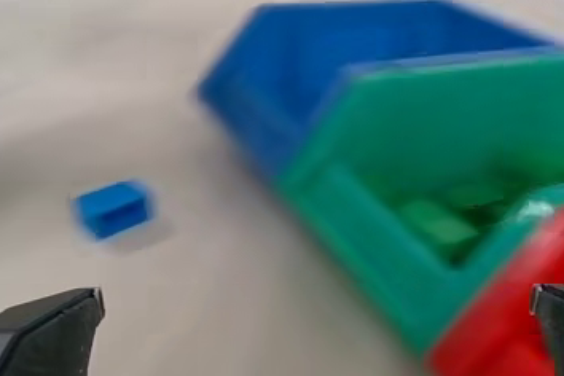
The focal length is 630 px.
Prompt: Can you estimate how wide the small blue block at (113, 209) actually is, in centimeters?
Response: approx. 2.2cm

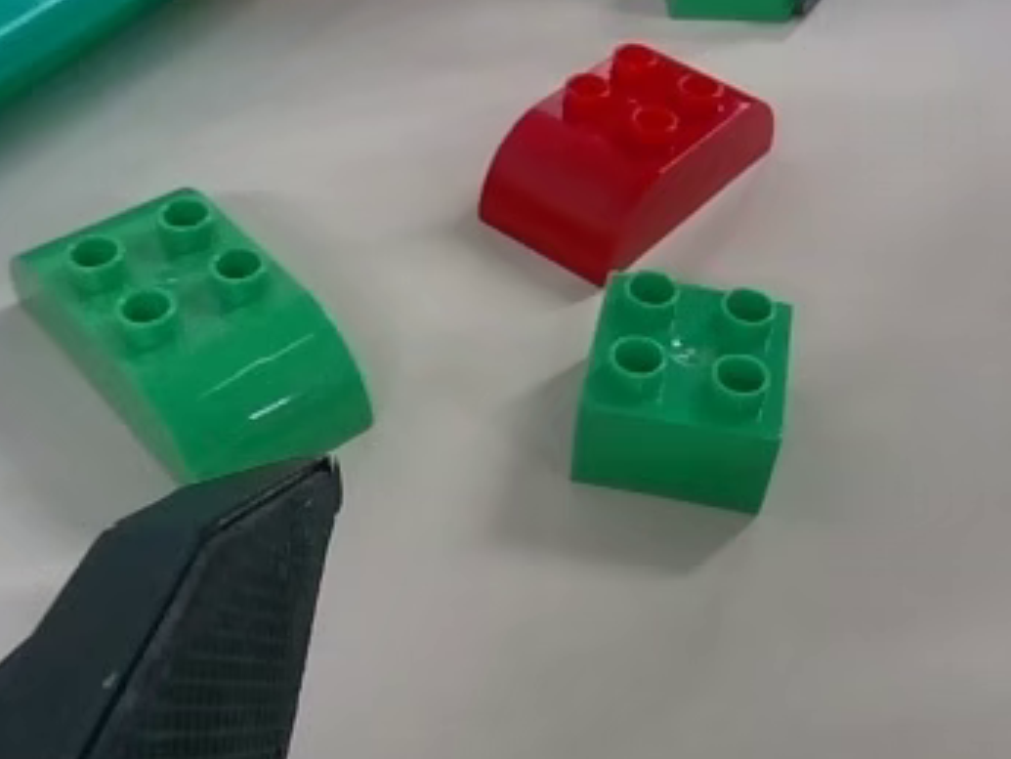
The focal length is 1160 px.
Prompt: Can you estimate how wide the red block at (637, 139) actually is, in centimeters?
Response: approx. 3.4cm

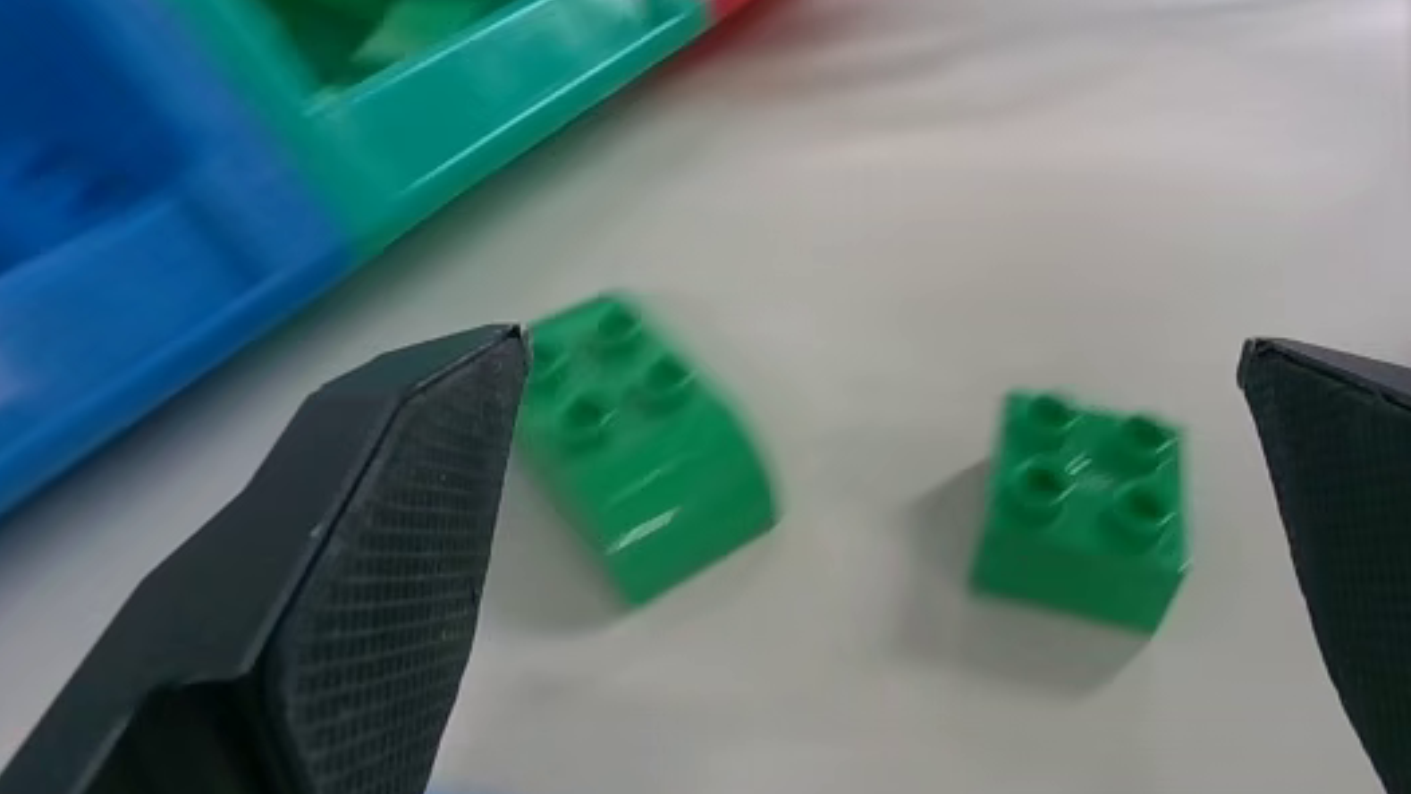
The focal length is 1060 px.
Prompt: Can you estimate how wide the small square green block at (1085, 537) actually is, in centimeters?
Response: approx. 3.1cm

